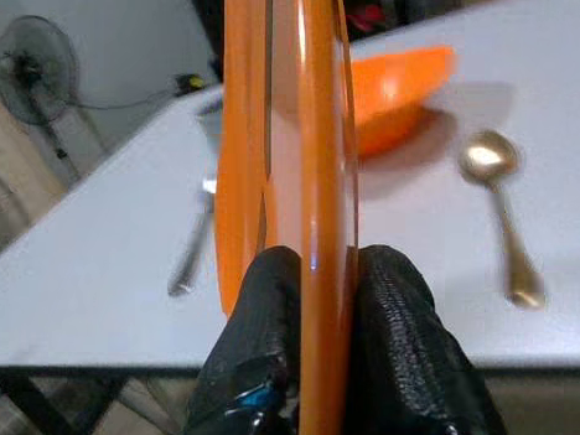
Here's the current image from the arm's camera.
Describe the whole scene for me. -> A gripper with two dark fingers holds a glossy orange object upright over a white table. Behind it are an orange bowl and a gold-coloured spoon, with another utensil lying on the left. A fan stands in the background.
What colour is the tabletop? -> The tabletop is white.
For the point at [329, 96] and the point at [391, 184], whose distance to the camera is larger? -> point at [391, 184]
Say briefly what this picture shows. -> A gripper is holding an orange object above a white table with a bowl and utensils on it.
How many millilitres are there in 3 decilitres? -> 300 millilitres
Compare the depth of the point at [314, 146] and the spoon at [519, 274]. Which is farther? -> spoon at [519, 274]
I'd like the distance from the camera to the point at [407, 149]. I need it in millimetres. -> 459
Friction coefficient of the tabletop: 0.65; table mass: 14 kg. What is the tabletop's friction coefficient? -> The tabletop's friction coefficient is 0.65.
depth check: the point at [466, 196] beyond the point at [502, 273]? -> Yes.
